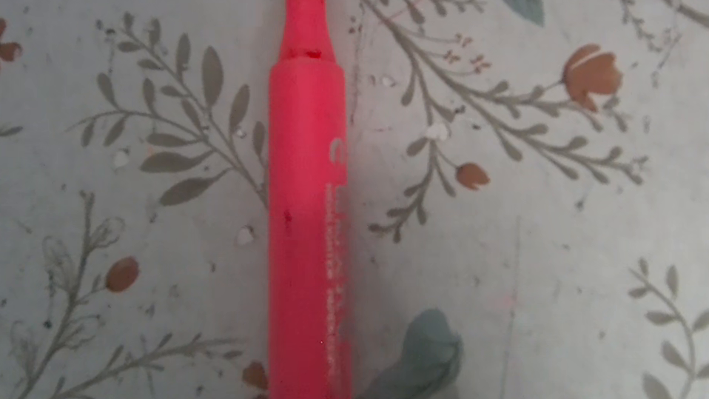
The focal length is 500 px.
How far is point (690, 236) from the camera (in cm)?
9.8
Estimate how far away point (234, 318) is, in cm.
10.3
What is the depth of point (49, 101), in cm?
10.9
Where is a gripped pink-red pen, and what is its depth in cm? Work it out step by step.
Position in the image: (309, 358)
Edges: (269, 270), (346, 268)
Size in pixels = √((346 − 269)² + (270 − 268)²) = 77 px
Real size ≈ 1.4 cm
Depth = focal length × real size ÷ size in pixels = 500 × 1.4 ÷ 77 = 9.1 cm
